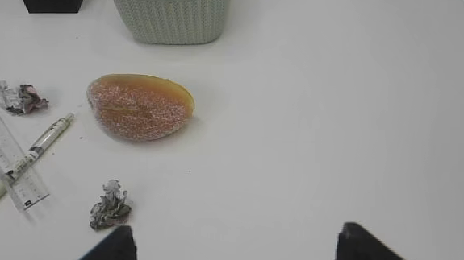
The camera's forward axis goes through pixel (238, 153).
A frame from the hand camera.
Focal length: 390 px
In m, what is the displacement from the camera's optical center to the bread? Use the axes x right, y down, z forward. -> (-0.096, -0.046, 0.390)
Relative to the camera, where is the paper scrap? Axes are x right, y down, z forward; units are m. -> (-0.116, 0.048, 0.359)
